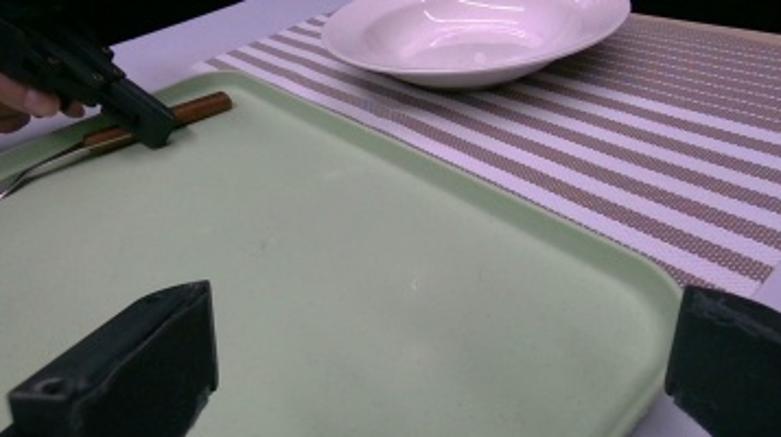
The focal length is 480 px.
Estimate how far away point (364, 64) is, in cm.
28.7
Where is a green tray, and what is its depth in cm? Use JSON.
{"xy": [443, 328], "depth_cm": 17.8}
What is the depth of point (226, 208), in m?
0.254
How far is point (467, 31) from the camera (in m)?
0.382
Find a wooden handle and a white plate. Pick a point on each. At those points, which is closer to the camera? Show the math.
Wooden handle: at (108, 138), depth: about 31.5 cm
White plate: at (456, 44), depth: about 36.7 cm
Comparison: 31.5 < 36.7
Closer: wooden handle
